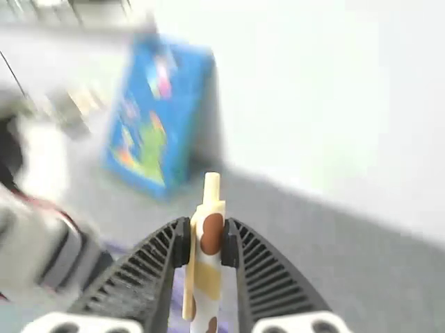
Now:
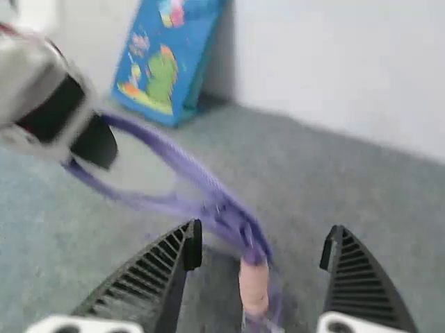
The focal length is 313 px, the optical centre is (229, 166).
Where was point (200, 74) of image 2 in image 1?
[186, 143]
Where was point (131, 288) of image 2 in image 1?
on the gripper
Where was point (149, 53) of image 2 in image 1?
[139, 121]
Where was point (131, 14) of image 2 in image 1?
[120, 82]
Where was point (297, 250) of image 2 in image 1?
hidden
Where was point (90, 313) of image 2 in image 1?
on the gripper
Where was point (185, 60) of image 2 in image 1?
[172, 131]
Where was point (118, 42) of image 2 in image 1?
[108, 105]
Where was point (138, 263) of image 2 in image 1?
on the gripper
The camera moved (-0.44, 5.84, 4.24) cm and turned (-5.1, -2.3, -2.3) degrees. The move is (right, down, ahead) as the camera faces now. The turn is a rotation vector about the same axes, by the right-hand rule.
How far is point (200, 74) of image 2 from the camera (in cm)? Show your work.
Same point in image 1: (186, 143)
Lens distortion: small
Corrected for the turn = (186, 143) rotated by (5.1, 2.3, 2.3) degrees = (200, 113)
Parallax in y = 113 - 74 = 39 px
Pixels from centre = 113 - 166 = -53 px
Depth = (focal length × move down - pixels from centre × move ahead) / parallax = (313 × 5.84 - (-53) × 4.24) / 39 = (1827.92 - (-224.72)) / 39 = 2052.64 / 39 = 52.6 cm
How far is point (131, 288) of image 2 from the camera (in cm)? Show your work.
Same point in image 1: it moves with the camera, so can't triangulate
Depth ≈ 8.7 cm
